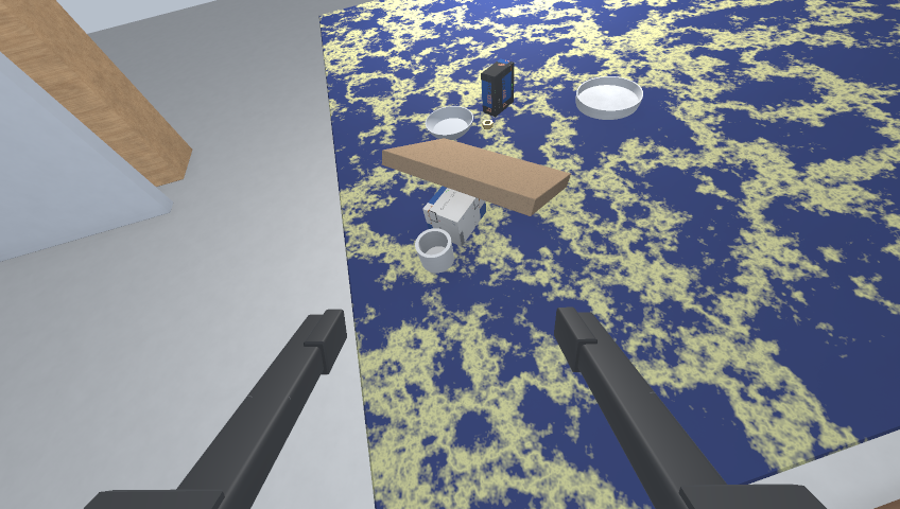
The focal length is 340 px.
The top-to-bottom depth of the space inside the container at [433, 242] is 25 millimeters.
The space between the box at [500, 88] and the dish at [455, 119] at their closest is 24 millimeters.
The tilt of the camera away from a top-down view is 36°.
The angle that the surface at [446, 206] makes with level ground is 0°.
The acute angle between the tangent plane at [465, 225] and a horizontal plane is 90°.
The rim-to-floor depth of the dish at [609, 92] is 11 millimeters.
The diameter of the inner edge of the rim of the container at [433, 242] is 29 millimeters.
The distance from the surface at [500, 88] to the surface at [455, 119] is 74 millimeters.
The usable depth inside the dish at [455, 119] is 14 millimeters.
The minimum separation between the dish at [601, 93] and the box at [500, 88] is 86 millimeters.
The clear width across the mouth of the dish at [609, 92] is 81 millimeters.
